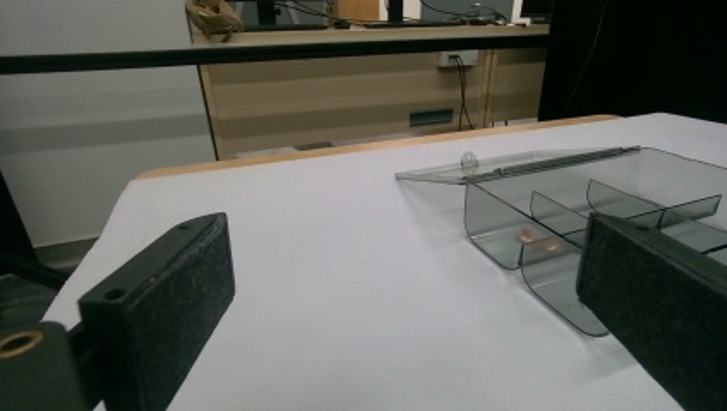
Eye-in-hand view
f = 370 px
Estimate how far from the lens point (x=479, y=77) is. It's roughly 154.8 cm from the lens.
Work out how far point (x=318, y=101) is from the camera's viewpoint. I'd say 139.3 cm.
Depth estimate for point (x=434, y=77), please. The depth is 149.0 cm.
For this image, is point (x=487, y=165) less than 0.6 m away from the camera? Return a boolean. true
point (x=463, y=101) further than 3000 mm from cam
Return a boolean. false
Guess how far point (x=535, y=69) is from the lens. Estimated at 160.9 cm.
